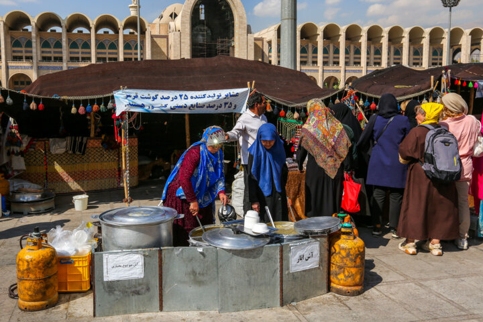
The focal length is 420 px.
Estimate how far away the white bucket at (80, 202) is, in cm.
649.6
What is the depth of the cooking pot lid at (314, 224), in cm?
327.5
